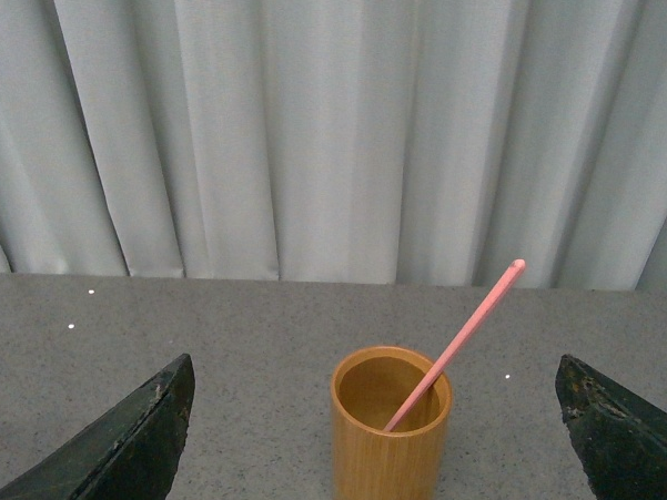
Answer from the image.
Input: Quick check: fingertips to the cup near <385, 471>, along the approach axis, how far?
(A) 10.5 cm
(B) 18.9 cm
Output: A
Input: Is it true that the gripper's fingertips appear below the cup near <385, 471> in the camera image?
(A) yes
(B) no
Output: B
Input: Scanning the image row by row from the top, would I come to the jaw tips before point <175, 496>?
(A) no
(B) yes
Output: B
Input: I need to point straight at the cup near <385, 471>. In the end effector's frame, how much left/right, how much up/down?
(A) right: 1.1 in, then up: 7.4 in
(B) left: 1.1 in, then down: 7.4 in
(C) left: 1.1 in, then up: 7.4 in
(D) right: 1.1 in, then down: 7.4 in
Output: D
